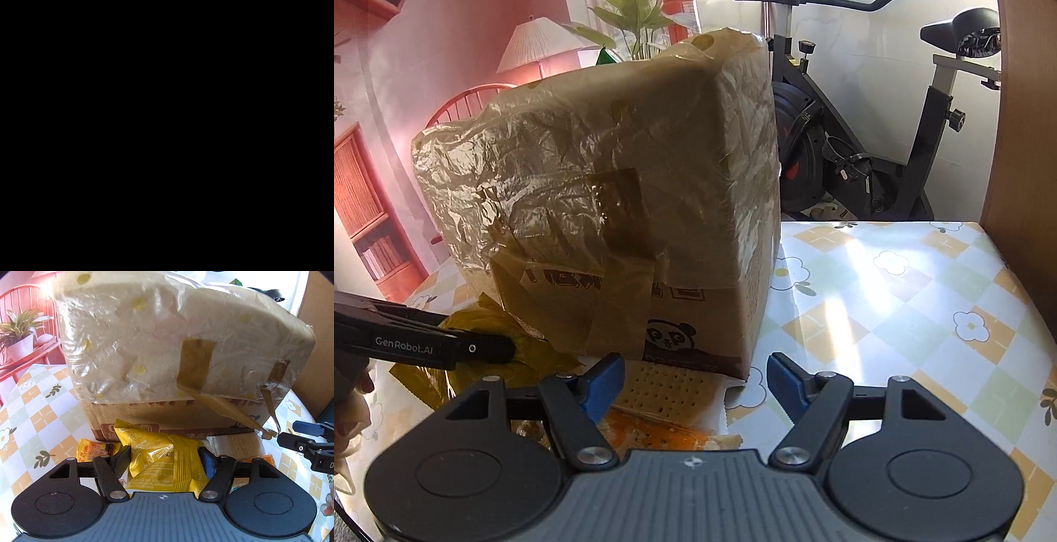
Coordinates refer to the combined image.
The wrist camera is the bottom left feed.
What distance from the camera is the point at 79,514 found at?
0.043 m

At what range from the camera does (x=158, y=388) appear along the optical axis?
145 mm

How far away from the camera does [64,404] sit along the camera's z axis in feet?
0.881

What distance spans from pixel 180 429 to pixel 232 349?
0.415 ft

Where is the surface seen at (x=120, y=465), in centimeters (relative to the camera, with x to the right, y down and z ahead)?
(-3.2, 4.0, 10.6)

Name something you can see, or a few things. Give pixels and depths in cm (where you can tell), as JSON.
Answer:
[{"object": "potted plant", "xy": [18, 340]}, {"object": "orange snack packet", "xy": [94, 450], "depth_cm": 19.8}, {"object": "yellow snack packet", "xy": [159, 459], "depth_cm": 11.5}, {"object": "cracker pack", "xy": [236, 444], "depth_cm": 22.0}, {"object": "tall cardboard box", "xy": [167, 354], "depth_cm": 12.0}]

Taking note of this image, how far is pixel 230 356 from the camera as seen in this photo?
0.116 meters

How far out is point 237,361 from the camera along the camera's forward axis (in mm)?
120

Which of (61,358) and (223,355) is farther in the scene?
(61,358)

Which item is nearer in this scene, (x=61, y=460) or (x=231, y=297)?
(x=231, y=297)

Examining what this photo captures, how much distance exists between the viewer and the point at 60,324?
0.301 ft

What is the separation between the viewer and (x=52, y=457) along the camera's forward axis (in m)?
0.194

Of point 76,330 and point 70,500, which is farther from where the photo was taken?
point 76,330

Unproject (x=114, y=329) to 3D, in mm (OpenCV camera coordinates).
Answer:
(-38, -63, 105)

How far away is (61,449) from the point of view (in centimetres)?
20.6

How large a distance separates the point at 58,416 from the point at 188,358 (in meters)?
0.262

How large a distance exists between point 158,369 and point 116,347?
0.041 m

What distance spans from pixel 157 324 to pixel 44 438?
0.261 metres
